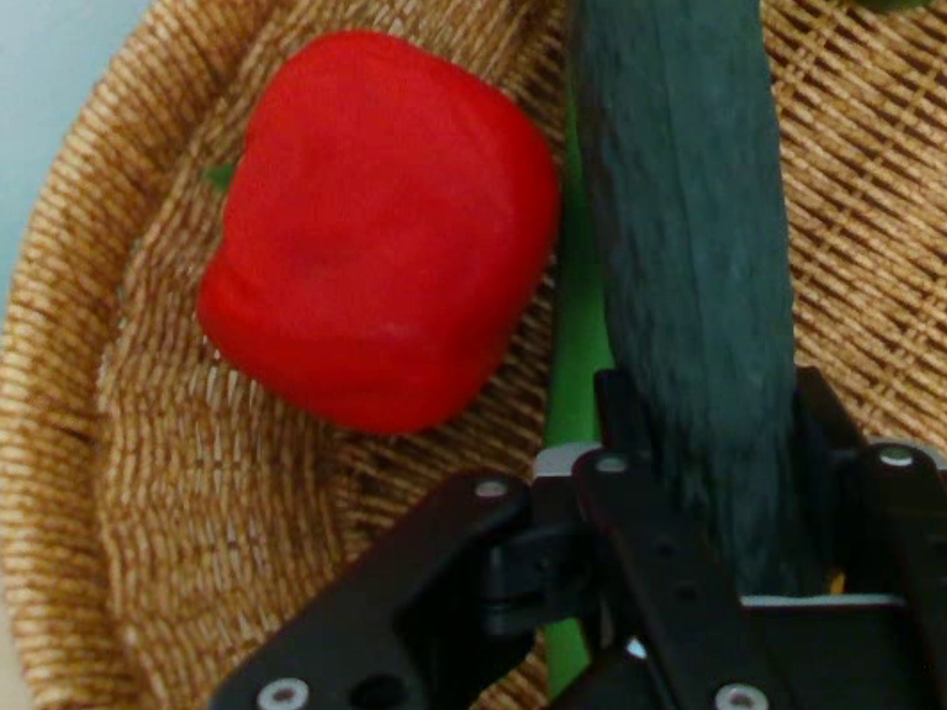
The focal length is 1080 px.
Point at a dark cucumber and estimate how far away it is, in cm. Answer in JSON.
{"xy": [669, 70], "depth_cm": 17.6}
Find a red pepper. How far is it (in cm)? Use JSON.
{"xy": [377, 270], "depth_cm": 19.9}
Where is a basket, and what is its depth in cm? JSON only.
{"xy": [173, 511], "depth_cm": 22.8}
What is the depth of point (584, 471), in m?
0.144
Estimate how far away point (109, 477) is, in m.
0.213
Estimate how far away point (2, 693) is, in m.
0.249
